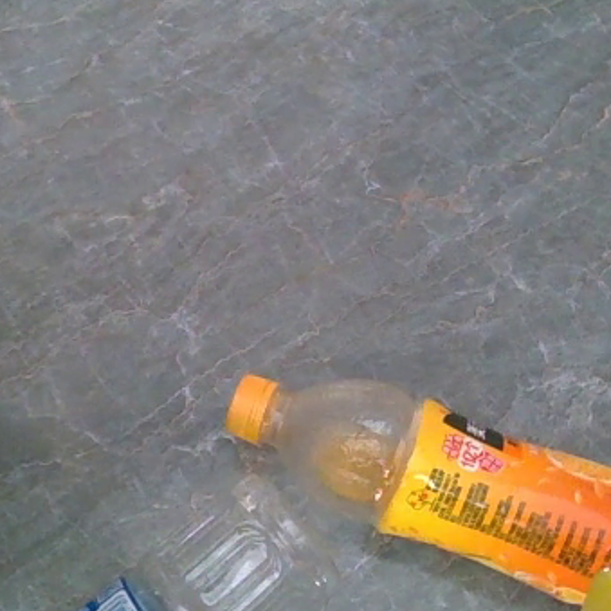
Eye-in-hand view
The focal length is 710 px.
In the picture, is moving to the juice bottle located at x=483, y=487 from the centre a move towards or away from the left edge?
Away from.
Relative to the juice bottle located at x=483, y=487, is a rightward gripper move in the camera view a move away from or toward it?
Toward.
